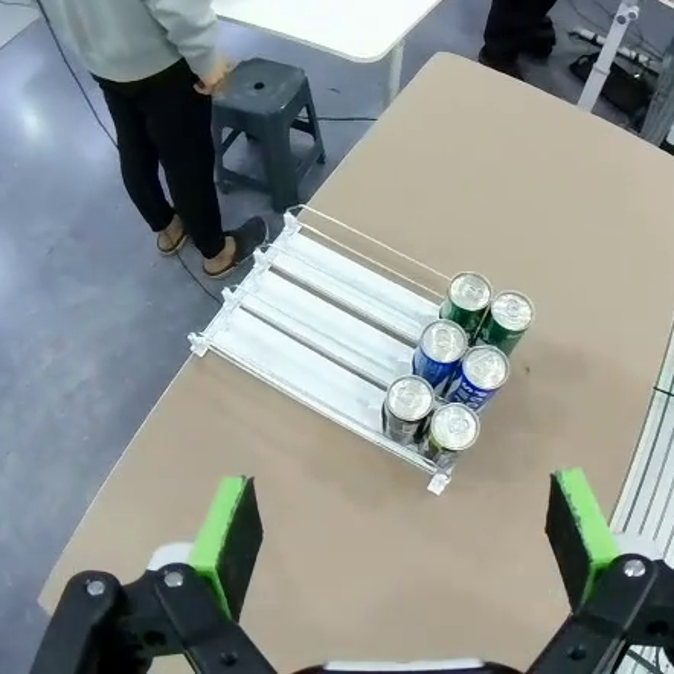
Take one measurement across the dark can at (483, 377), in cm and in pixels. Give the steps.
Actual span ≈ 5.0 cm
Edge pixels: (459, 368), (501, 385)
Apparent span = sqrt((501 - 459)^2 + (385 - 368)^2) = 45 px
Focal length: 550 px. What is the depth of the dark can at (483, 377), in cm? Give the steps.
Depth = focal length * actual span / apparent span = 550 * 5.0 / 45 = 61.1 cm
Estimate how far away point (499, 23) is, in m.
2.173
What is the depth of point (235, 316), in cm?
73.1
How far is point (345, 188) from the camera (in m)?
0.854
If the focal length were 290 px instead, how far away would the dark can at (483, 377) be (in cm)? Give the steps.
Depth = focal length * actual span / apparent span = 290 * 5.0 / 45 = 32.2 cm
